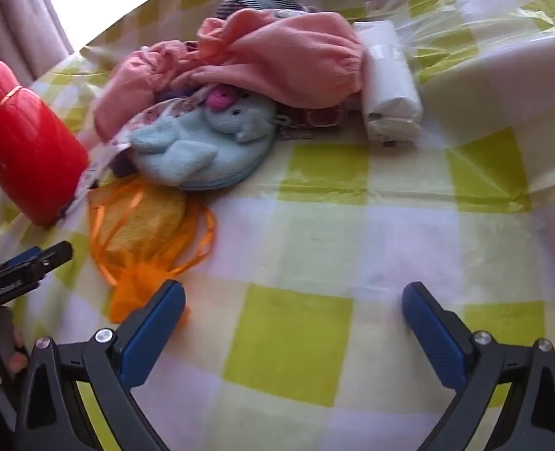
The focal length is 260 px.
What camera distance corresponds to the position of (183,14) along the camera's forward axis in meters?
0.277

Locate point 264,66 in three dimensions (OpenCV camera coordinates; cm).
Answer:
(-1.1, -11.0, 15.5)

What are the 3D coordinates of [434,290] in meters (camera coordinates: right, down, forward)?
(0.074, 0.032, 0.103)

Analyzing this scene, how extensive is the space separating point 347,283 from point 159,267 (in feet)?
0.358

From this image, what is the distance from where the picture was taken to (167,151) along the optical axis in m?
0.157

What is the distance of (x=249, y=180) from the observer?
17.4 centimetres

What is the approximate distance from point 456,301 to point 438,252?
2.8cm

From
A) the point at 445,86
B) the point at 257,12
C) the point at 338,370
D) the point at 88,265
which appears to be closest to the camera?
the point at 338,370

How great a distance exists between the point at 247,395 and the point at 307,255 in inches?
3.05

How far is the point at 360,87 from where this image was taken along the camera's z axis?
137 mm

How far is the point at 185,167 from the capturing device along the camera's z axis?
0.153 m

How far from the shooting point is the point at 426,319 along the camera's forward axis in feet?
0.264

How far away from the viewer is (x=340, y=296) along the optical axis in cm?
11.6

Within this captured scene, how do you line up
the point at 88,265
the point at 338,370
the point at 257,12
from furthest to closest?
1. the point at 88,265
2. the point at 257,12
3. the point at 338,370

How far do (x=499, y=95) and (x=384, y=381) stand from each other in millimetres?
168

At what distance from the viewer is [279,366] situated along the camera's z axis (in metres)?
0.105

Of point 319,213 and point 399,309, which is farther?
point 319,213

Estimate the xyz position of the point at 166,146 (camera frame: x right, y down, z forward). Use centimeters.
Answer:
(-7.6, -5.2, 15.8)

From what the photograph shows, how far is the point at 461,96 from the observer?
121 millimetres

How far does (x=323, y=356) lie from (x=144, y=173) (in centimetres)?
15.9

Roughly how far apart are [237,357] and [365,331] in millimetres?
61

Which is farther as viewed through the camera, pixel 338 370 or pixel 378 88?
pixel 378 88

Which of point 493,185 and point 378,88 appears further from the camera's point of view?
point 378,88
